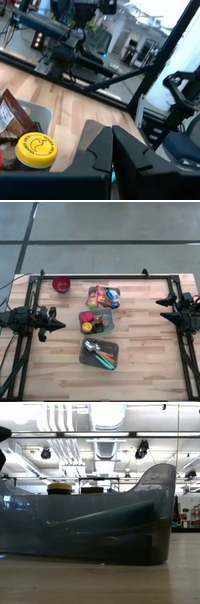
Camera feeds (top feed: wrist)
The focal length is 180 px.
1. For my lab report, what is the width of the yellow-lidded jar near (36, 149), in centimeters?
~4.6 centimeters
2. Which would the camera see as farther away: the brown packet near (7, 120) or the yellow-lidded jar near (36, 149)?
The brown packet
